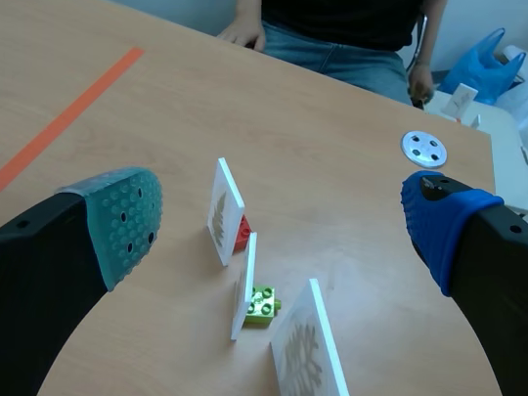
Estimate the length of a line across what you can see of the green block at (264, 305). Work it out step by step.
True size: about 3.8 cm
Opposite edges: (260, 324), (270, 286)
Size in pixels = sqrt((270 - 260)^2 + (324 - 286)^2) = 39 px
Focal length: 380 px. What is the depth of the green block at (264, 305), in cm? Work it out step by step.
Depth = focal length * true size / size in pixels = 380 * 3.8 / 39 = 37.0 cm
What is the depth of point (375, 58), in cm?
100.5
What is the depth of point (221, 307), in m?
0.387
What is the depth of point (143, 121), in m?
0.512
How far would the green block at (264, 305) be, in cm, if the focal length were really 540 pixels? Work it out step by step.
Depth = focal length * true size / size in pixels = 540 * 3.8 / 39 = 52.6 cm
